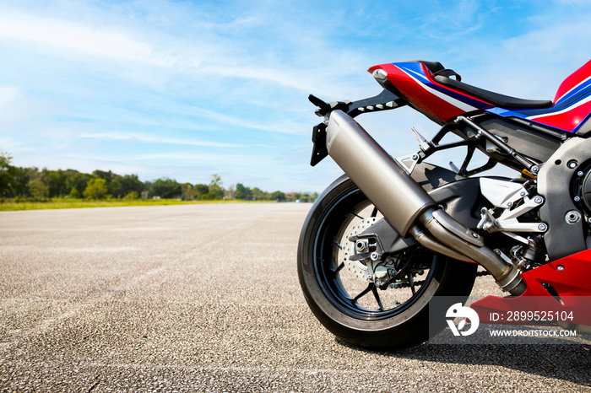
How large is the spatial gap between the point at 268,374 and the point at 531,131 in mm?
1698

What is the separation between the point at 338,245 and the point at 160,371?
3.99 feet

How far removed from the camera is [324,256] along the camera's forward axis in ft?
8.05

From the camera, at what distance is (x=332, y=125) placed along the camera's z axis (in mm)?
2268

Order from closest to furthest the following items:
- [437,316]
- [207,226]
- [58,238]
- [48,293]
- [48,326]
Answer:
[437,316] → [48,326] → [48,293] → [58,238] → [207,226]

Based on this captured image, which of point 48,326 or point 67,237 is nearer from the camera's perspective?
point 48,326

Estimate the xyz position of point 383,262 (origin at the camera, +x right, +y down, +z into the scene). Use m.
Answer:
(0.49, 0.37, 2.17)

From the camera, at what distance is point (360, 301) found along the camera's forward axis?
10.5 ft

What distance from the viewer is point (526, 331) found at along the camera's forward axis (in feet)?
8.27

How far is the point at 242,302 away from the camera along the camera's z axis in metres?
3.10

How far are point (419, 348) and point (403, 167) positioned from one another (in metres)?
1.01

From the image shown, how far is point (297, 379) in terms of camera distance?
175 cm

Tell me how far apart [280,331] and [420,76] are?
1.69 metres

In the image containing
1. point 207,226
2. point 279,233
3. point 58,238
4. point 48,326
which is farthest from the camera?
point 207,226

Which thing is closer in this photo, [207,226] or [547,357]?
[547,357]

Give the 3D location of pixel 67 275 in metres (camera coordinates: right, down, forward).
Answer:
(-2.39, 0.83, 4.10)

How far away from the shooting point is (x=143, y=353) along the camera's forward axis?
2.03 metres

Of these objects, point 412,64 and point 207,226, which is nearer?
point 412,64

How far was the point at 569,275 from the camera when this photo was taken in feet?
5.45

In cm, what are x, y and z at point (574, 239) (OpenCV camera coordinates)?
(120, 19, 168)

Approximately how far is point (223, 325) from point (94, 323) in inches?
32.8

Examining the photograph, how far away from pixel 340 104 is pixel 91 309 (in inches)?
90.4

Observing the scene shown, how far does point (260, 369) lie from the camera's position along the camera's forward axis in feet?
6.04
